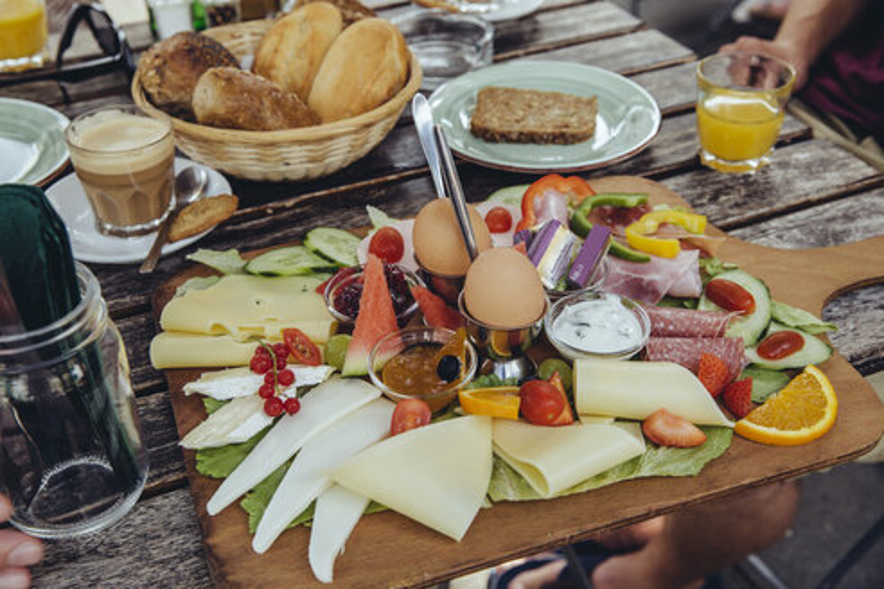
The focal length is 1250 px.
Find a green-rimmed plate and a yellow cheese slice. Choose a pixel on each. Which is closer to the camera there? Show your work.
Green-rimmed plate: at (557, 76), depth ≈ 117.9 cm
Yellow cheese slice: at (218, 347), depth ≈ 86.9 cm
Depths: 86.9 < 117.9
Closer to the camera: yellow cheese slice
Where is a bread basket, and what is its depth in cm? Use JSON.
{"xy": [286, 142], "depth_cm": 96.7}
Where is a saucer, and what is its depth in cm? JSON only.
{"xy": [106, 243], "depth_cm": 97.4}
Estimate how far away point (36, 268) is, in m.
0.701
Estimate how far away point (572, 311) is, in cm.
87.7
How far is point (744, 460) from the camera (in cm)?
80.8
